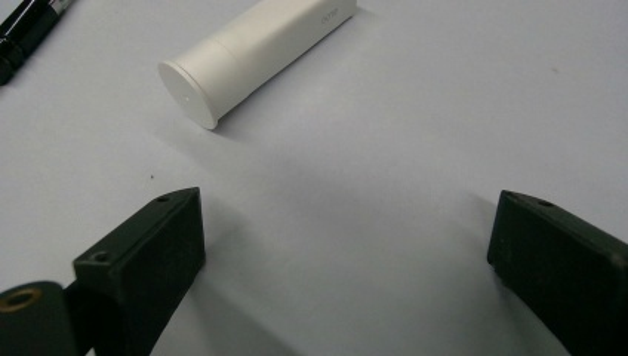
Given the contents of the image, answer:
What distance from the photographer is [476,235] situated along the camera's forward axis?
100mm

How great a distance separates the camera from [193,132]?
11.9cm

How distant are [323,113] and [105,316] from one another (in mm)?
93

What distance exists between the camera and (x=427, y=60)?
5.36 inches

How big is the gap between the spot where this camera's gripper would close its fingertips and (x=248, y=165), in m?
0.033

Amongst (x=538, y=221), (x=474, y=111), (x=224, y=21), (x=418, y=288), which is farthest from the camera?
(x=224, y=21)

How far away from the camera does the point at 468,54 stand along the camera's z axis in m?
0.138

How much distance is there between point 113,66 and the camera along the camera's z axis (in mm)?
136

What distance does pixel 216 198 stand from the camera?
0.350ft

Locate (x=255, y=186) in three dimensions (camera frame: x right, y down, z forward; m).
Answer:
(-0.020, 0.003, 0.109)

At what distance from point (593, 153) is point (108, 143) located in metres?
0.175

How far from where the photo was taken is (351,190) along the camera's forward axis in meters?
0.108

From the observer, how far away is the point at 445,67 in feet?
0.441

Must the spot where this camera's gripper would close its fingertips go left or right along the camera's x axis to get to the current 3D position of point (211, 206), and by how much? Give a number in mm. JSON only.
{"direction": "left", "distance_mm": 42}

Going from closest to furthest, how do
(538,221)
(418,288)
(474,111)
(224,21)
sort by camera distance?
(538,221) < (418,288) < (474,111) < (224,21)

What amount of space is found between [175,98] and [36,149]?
54 millimetres

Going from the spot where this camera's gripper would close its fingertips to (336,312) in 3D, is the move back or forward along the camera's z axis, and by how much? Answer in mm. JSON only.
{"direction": "back", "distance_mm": 22}

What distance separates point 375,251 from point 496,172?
52 mm

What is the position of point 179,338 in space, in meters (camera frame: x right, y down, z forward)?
(-0.036, 0.044, 0.087)

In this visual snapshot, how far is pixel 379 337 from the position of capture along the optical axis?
0.286 feet

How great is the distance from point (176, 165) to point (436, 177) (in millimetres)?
90

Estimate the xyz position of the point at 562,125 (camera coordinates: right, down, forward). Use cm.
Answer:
(9.3, -2.0, 12.0)

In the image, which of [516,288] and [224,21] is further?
[224,21]

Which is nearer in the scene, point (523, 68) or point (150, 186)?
point (150, 186)

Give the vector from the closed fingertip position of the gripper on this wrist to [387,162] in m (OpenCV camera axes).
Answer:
(0.017, -0.012, 0.000)

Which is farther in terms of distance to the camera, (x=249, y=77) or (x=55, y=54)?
(x=55, y=54)

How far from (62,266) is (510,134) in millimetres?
156
